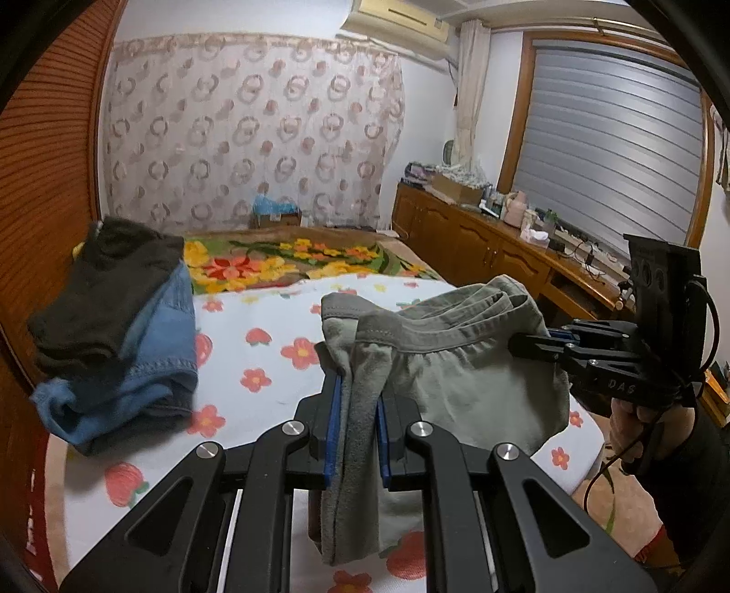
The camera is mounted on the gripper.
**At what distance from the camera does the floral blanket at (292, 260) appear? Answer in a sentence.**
It's 4 ft away.

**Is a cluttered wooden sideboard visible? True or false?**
True

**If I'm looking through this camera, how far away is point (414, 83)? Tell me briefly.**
Around 6 ft.

